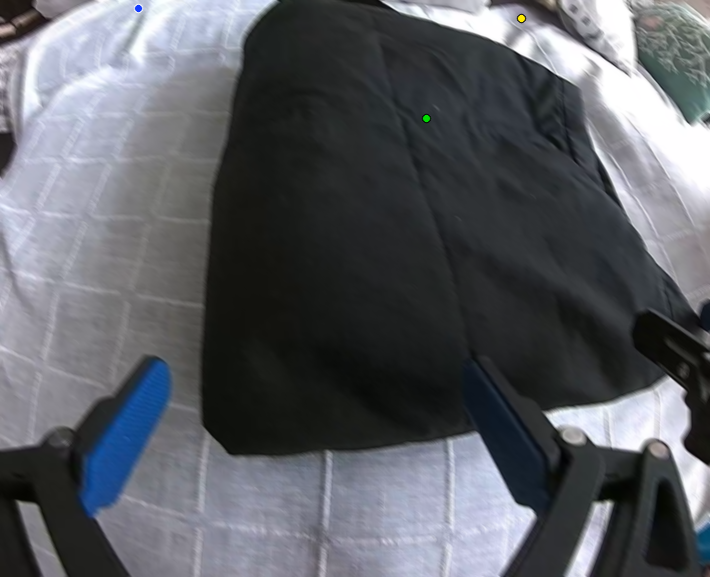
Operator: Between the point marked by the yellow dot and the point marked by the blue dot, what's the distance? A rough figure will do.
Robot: Just about 0.69 m.
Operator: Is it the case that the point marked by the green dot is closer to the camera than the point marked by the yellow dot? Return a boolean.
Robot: true
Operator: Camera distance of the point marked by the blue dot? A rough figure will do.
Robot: Somewhere near 0.36 m.
